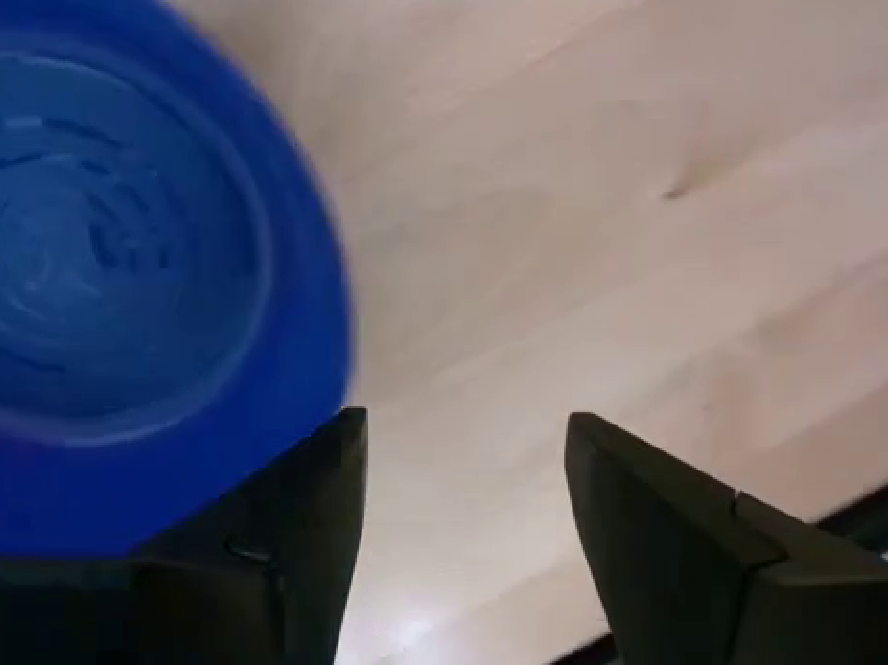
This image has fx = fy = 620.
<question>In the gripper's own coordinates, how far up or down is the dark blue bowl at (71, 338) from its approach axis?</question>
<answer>0.004m up</answer>
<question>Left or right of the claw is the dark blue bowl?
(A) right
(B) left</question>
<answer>B</answer>
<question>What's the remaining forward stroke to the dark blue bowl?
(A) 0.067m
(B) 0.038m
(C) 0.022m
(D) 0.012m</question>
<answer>B</answer>
